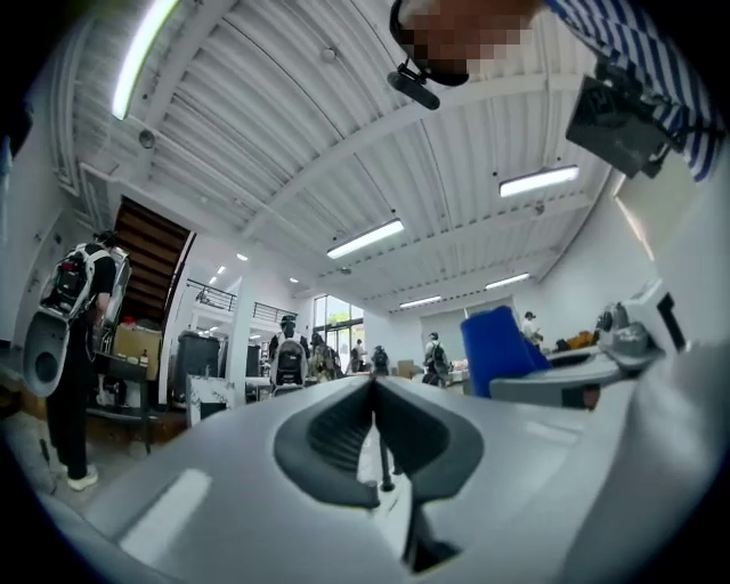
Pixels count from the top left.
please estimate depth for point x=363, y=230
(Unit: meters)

Approximately 2.572 m.

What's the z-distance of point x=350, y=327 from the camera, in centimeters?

475.4 cm, roughly.

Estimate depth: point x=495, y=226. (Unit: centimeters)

Maybe 234.7 cm.

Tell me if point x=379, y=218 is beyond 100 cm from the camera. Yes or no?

Yes

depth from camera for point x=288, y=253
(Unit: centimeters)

Depth: 289.6 cm.

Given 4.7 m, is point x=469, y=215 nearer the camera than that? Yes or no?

Yes

